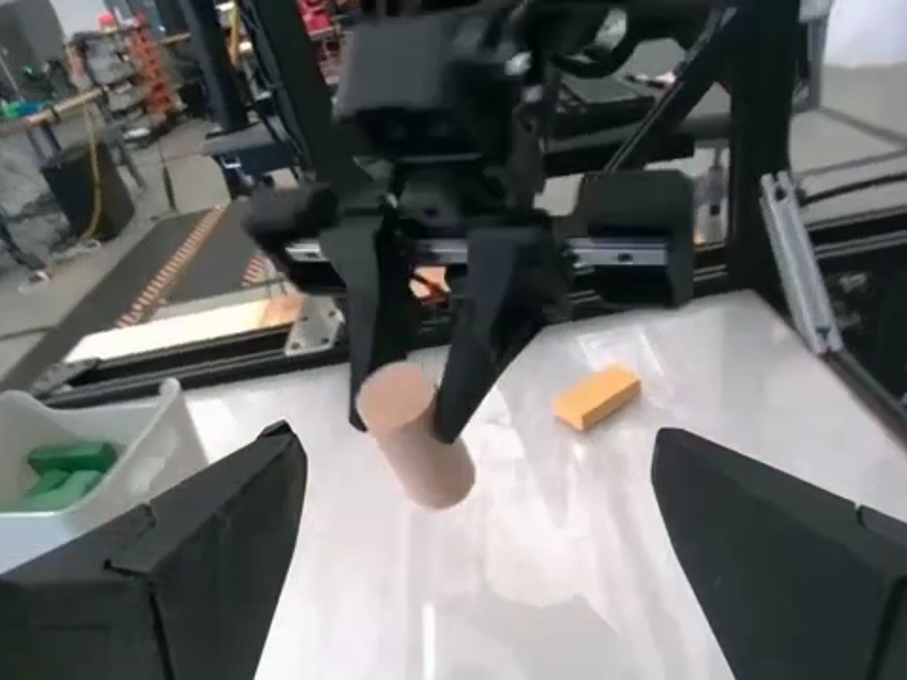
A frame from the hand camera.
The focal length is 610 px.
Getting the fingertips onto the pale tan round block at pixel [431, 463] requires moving 9 millimeters left, 61 millimeters down and 98 millimeters forward.
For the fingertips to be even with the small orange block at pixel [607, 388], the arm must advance 321 millimeters.
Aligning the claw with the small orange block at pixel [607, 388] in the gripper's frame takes 123 millimeters right and 130 millimeters down.
